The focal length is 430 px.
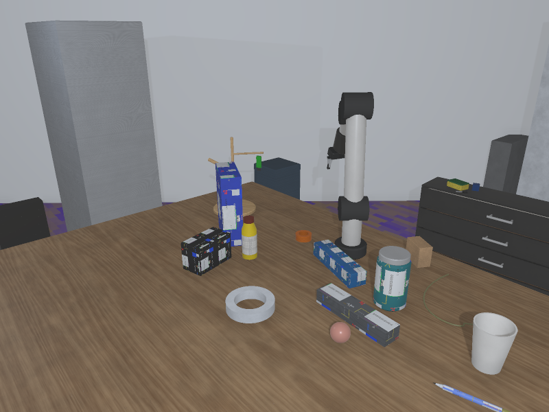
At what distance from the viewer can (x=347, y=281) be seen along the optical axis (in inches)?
43.20

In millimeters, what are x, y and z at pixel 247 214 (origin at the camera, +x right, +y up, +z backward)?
(-96, -30, -1525)

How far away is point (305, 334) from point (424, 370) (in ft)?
0.81

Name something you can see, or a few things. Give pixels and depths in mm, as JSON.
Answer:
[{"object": "box", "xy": [230, 200], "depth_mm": 1258}, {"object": "jar", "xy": [392, 278], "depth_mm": 967}]

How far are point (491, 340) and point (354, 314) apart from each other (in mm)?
270

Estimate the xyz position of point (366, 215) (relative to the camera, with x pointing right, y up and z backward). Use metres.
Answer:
(0.254, -0.026, -1.193)

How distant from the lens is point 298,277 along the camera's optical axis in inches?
45.24

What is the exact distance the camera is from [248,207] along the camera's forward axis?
5.143 feet

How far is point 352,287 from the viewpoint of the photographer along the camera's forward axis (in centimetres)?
109.8

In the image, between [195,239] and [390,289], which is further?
[195,239]

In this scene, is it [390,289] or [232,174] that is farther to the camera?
[232,174]

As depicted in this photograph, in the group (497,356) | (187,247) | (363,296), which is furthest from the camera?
(187,247)

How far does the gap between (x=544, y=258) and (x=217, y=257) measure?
5.032 feet

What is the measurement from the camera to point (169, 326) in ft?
3.14

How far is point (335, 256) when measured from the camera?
116.9 cm

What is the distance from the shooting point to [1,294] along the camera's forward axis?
108.0 cm

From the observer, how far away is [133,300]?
3.452 feet

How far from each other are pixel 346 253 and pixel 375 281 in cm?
22.4
